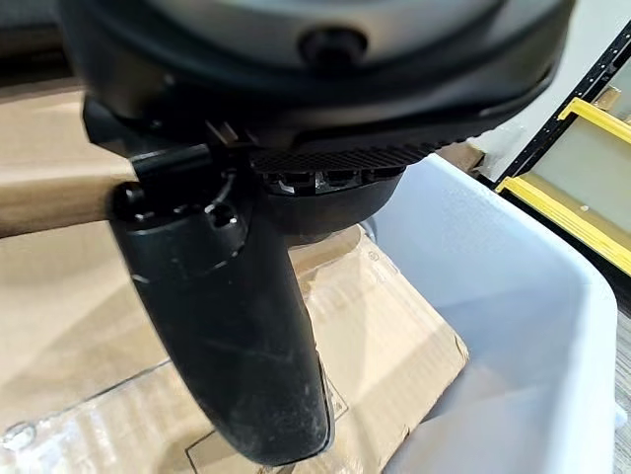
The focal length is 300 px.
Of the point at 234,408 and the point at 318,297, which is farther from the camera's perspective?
the point at 318,297

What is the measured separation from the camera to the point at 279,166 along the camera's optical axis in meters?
0.065

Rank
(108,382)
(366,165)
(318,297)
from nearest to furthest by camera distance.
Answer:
(366,165) < (108,382) < (318,297)

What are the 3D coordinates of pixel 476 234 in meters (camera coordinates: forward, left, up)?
(0.209, -0.115, 0.008)

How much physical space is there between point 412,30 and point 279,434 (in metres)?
0.101

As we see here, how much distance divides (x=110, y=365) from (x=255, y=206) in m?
0.107

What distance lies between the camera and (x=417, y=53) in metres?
0.047

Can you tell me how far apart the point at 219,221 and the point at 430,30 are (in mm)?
49

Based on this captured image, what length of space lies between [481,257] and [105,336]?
223 millimetres

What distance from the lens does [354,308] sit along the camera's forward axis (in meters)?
0.187

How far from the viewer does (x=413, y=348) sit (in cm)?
18.2

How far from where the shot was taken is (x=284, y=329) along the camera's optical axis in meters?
0.077

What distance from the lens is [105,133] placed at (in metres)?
0.057

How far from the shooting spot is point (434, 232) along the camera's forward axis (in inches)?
8.96

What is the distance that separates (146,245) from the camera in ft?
0.191

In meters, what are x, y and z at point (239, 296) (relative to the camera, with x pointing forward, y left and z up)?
(0.067, 0.017, -0.012)

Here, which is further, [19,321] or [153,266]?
[19,321]

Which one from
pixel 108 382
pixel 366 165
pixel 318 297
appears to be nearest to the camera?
pixel 366 165

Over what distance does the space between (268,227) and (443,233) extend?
189mm

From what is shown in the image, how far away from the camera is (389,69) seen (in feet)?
0.158

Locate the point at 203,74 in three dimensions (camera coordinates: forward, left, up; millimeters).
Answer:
(46, 17, 27)

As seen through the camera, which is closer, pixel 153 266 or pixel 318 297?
pixel 153 266

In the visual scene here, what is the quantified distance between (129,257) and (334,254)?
15.9 centimetres
